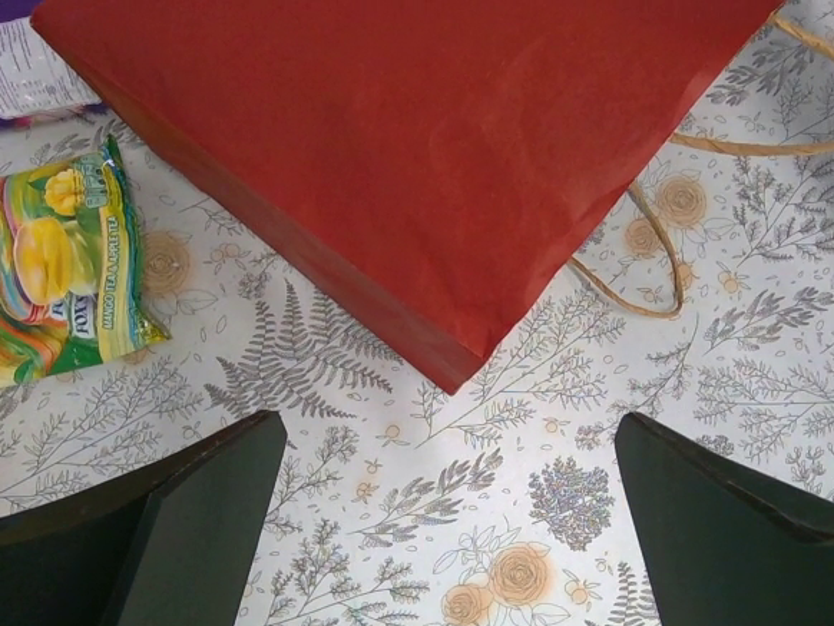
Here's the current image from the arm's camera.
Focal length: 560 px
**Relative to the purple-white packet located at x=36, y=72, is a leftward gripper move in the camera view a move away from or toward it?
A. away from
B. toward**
B. toward

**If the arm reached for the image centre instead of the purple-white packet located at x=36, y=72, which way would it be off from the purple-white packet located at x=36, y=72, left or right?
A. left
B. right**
B. right

